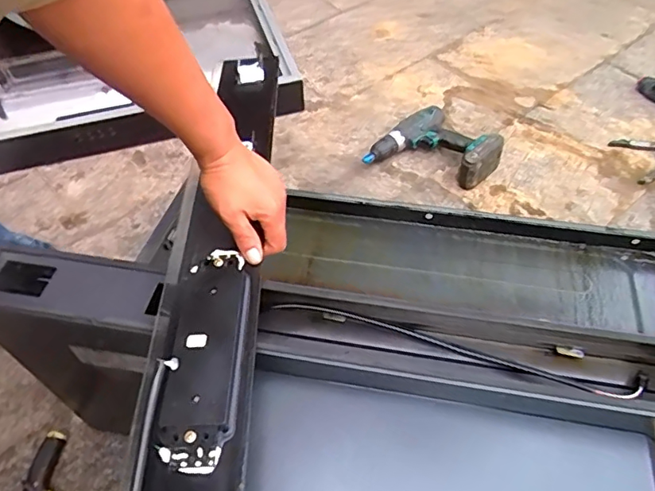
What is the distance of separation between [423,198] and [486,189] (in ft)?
0.416

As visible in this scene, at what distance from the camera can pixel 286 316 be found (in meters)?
0.540

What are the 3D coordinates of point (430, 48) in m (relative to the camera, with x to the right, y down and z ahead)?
(0.259, -0.498, 1.344)

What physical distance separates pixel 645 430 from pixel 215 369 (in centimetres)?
36.4

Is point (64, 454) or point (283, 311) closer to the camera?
point (283, 311)

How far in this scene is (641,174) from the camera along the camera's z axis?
3.767 ft

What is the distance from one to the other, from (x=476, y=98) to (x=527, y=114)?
0.129 m

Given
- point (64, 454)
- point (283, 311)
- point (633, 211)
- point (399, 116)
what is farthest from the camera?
point (399, 116)

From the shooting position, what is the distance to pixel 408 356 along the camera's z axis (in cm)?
52.6

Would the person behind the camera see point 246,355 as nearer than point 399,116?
Yes

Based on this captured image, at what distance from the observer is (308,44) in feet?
4.489

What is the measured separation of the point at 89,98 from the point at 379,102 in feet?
2.144

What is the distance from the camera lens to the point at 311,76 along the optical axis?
1302 millimetres

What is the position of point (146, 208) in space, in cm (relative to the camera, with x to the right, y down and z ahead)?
(-35.3, -7.2, 103.8)

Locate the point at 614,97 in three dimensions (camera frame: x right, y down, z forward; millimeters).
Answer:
(723, -374, 1348)

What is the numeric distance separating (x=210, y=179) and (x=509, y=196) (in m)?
0.761

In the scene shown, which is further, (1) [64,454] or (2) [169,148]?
(2) [169,148]

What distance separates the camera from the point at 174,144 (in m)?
1.115

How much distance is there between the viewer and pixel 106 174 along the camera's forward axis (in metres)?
1.088

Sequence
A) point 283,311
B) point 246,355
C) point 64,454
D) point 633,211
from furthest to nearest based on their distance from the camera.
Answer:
point 633,211 → point 64,454 → point 283,311 → point 246,355

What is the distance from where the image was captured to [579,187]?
3.590 ft

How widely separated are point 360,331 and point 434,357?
76 millimetres

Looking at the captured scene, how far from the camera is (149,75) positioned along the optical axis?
1.368ft
